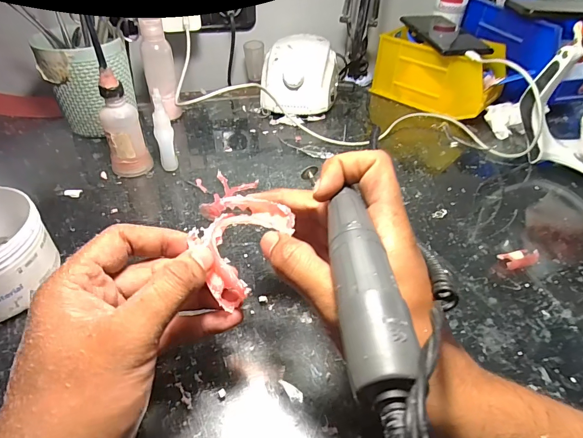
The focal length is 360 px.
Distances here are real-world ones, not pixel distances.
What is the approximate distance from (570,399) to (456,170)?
0.862ft

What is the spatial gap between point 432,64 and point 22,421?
55.8cm

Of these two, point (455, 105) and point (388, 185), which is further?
point (455, 105)

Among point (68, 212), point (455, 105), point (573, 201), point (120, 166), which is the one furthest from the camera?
point (455, 105)

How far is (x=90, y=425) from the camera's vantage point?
142 mm

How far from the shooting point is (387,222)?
19.1 cm

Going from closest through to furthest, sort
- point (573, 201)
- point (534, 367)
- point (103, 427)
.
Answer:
point (103, 427), point (534, 367), point (573, 201)

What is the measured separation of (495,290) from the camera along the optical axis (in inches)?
12.13

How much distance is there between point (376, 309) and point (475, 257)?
0.237m

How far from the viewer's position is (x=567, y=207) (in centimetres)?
44.1

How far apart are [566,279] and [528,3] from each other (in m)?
0.561

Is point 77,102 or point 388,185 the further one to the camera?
point 77,102

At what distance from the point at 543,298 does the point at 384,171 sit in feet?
0.690

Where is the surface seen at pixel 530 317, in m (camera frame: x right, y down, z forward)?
(0.188, 0.077, 0.289)

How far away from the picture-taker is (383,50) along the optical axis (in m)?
0.546

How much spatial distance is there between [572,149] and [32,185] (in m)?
0.600

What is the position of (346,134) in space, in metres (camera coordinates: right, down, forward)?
(0.074, -0.115, 0.493)

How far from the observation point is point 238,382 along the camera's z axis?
241 mm

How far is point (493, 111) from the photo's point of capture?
513mm

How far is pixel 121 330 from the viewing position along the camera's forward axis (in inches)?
6.11

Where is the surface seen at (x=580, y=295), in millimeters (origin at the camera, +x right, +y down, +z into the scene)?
(240, 63, 307)

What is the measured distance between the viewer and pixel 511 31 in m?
0.555

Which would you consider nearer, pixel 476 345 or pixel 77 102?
pixel 476 345
